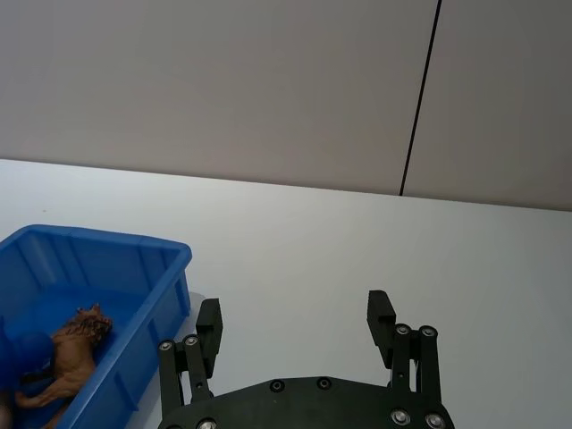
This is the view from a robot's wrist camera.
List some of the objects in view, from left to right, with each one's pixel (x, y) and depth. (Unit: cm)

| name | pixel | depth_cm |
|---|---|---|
| blue toy | [29, 352] | 27.4 |
| blue plastic bin | [47, 273] | 36.3 |
| brown lion figurine | [74, 344] | 28.0 |

